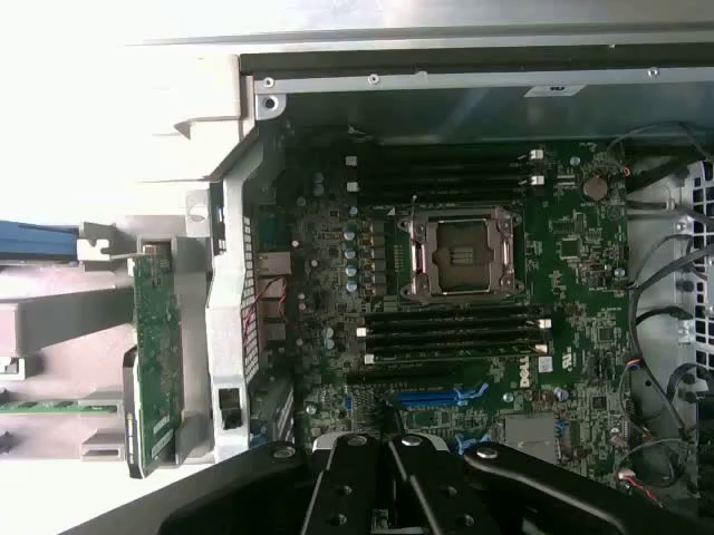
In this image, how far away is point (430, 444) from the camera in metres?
0.11

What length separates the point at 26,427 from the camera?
368 mm

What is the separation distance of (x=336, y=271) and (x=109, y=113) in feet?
0.77

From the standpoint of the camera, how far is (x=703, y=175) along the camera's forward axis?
0.36 metres

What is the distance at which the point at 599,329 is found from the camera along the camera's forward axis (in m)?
0.37

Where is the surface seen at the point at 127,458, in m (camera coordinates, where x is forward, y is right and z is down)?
(0.301, -0.158, 0.129)

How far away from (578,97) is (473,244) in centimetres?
13.5

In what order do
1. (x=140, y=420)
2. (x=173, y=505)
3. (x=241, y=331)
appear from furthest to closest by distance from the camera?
(x=140, y=420), (x=241, y=331), (x=173, y=505)

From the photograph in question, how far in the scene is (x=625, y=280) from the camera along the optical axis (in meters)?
0.37

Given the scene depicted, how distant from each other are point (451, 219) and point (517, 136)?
0.08 metres

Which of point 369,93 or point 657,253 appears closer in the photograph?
point 369,93

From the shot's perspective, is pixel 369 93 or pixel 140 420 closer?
pixel 369 93

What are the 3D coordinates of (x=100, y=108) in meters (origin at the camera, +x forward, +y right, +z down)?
(0.369, -0.217, -0.140)

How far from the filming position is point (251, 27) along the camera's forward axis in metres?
0.37

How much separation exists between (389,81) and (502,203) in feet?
0.61

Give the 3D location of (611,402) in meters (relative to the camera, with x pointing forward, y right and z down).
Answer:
(0.371, 0.218, 0.111)

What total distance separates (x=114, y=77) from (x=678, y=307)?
52.7cm

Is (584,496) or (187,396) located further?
(187,396)

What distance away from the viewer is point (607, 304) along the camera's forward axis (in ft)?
1.21

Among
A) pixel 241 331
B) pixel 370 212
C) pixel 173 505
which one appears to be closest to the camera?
pixel 173 505

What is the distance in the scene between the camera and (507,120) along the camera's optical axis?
30.5 cm

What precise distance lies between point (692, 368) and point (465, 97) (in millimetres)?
318

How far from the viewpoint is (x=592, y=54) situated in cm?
21.0
